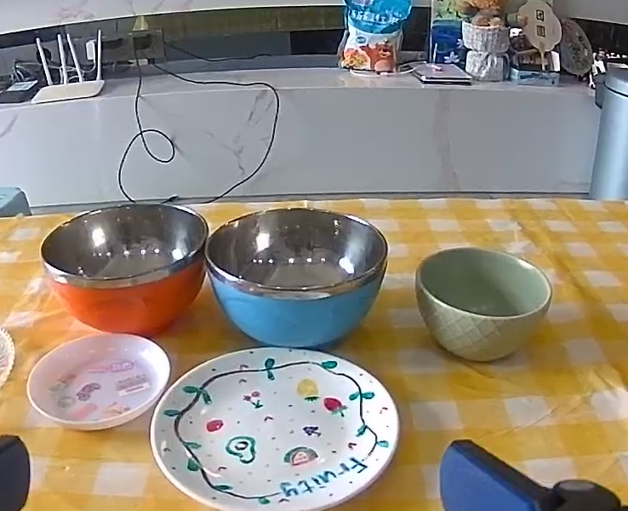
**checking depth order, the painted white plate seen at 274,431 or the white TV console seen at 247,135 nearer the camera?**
The painted white plate.

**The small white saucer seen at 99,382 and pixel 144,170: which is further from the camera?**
Pixel 144,170.

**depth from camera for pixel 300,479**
32.0 cm.

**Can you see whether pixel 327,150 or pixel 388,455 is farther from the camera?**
Pixel 327,150.

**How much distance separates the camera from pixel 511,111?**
158.3 cm.

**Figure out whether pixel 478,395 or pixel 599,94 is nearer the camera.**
Pixel 478,395.

